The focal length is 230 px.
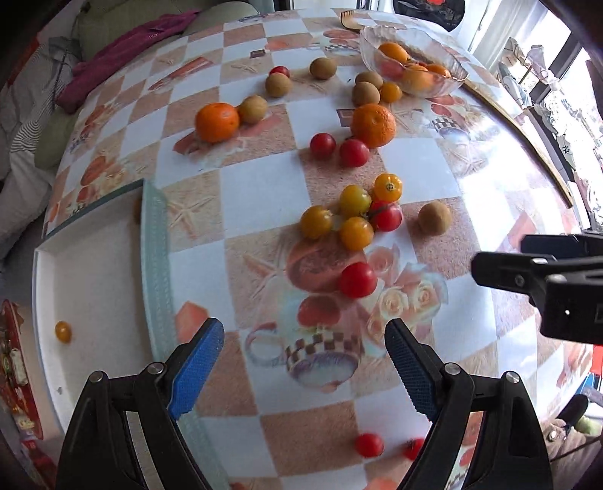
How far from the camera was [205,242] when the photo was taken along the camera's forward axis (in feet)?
0.523

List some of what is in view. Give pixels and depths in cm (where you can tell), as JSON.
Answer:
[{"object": "purple cloth", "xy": [124, 53]}, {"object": "white tray", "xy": [94, 264]}, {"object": "glass bowl", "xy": [429, 55]}, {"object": "lone red tomato", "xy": [357, 280], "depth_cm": 13.5}]

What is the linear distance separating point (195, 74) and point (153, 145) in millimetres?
128

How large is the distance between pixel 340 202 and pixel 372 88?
124mm

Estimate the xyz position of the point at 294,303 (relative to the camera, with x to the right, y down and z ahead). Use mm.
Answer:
(-6, 30, 148)

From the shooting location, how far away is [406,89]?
0.176 meters

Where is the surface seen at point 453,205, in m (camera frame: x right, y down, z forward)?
(0.124, -0.042, 0.161)

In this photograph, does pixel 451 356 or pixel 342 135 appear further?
pixel 342 135

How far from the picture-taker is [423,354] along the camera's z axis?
7.7 centimetres

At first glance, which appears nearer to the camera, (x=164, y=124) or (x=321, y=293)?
(x=321, y=293)

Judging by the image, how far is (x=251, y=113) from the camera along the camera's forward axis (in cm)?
16.6

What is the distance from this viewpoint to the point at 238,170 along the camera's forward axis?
6.77 inches

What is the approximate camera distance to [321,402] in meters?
0.133

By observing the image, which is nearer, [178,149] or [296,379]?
[296,379]

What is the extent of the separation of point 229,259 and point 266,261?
0.027m

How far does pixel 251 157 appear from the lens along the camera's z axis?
17.4 cm

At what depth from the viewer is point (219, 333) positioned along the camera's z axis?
0.352 ft

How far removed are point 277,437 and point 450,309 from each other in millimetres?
156
